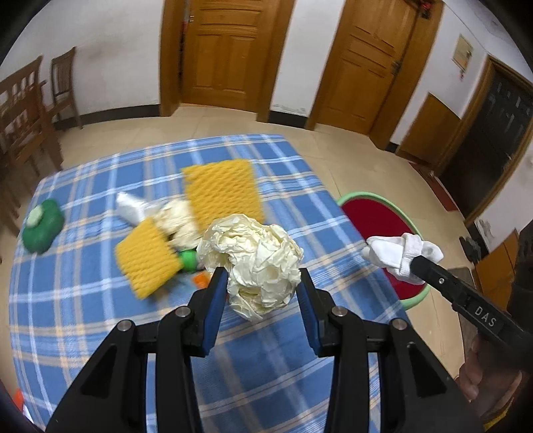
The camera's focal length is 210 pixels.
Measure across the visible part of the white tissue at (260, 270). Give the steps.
Physical span ≈ 6.1 cm
Opposite edges: (224, 217), (285, 305)
Span in pixels = √((285 − 224)² + (305 − 217)²) = 107 px
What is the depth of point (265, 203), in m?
0.283
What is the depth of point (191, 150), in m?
0.337
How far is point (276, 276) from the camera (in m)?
0.100
